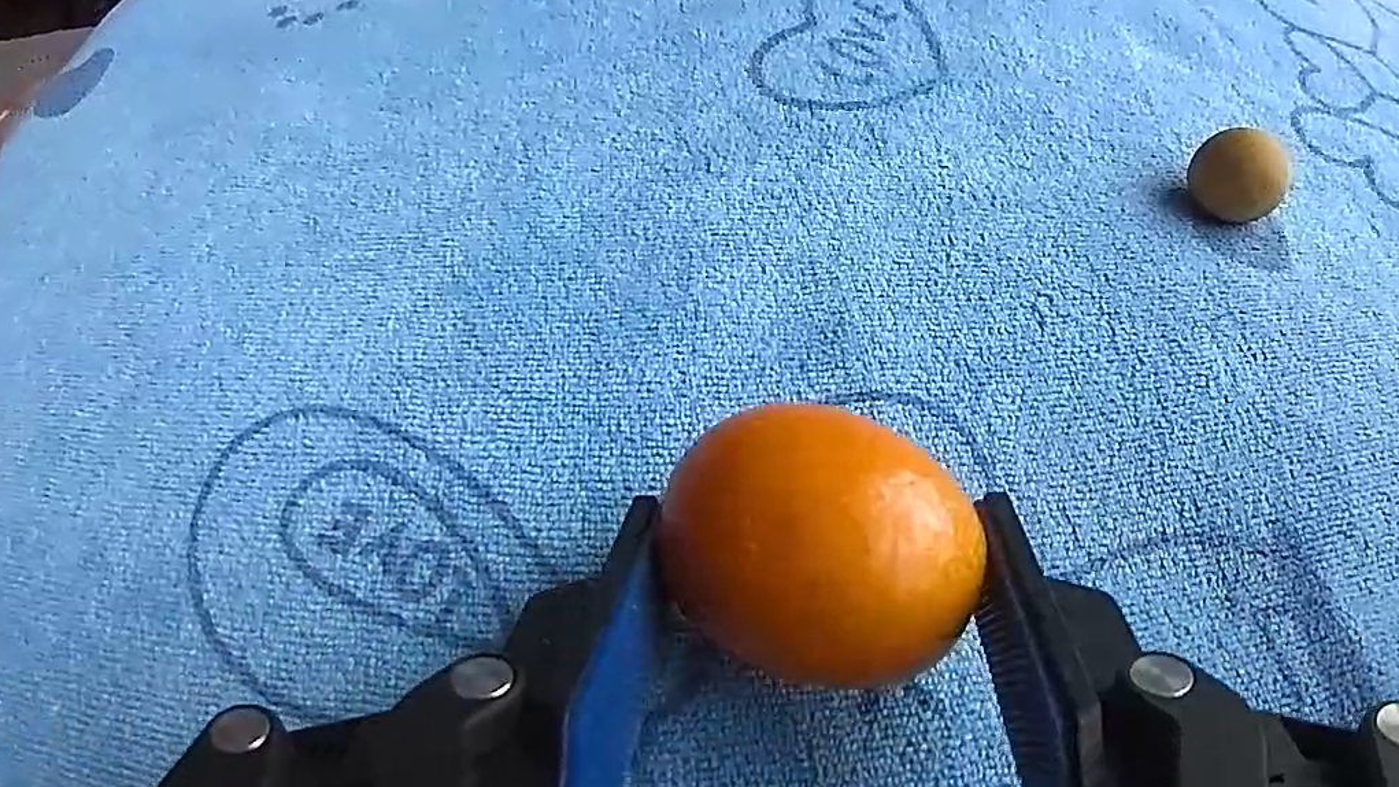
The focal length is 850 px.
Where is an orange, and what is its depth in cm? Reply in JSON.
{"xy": [817, 549], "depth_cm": 9.4}
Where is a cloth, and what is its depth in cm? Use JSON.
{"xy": [528, 140], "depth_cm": 20.0}
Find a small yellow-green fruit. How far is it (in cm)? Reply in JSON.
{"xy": [1243, 172], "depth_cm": 19.4}
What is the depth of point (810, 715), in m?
0.115
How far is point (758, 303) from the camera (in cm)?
17.2
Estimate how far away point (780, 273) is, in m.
0.178
